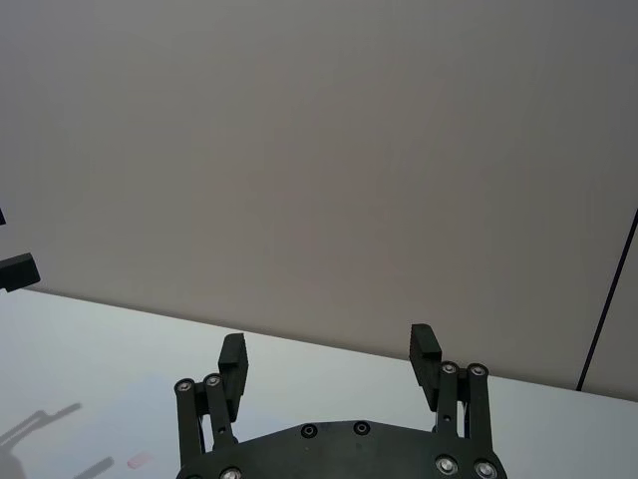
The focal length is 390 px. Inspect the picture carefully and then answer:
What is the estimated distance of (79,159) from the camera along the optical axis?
1.700 feet

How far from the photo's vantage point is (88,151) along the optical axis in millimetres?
509

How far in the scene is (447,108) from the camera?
369 millimetres

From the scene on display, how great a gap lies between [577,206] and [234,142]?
0.36 meters

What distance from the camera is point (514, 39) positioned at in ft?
1.09

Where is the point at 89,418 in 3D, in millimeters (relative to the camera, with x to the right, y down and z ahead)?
(-226, 177, 385)

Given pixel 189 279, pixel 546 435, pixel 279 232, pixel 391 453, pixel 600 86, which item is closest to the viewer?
pixel 391 453

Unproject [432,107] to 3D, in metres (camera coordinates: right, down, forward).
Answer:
(0.109, -0.126, 0.372)

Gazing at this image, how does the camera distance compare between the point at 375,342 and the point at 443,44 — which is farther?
the point at 375,342

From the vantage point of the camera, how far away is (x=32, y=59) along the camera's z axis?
1.568ft

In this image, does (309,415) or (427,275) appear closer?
(309,415)

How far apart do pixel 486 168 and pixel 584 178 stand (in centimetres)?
8.5

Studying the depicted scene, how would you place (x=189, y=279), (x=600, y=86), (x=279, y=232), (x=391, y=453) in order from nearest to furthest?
(x=391, y=453)
(x=600, y=86)
(x=279, y=232)
(x=189, y=279)

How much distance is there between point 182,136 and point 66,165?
7.66 inches

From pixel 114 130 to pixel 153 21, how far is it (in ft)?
0.47

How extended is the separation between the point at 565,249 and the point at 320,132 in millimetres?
274

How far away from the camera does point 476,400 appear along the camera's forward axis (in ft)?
0.41

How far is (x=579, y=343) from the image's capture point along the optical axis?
1.380 ft

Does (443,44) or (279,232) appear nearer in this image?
(443,44)

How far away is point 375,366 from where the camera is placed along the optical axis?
45.9cm

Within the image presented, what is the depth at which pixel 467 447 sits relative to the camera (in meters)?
0.10

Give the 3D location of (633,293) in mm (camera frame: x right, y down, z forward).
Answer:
(313, 53, 385)

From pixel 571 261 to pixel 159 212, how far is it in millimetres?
484
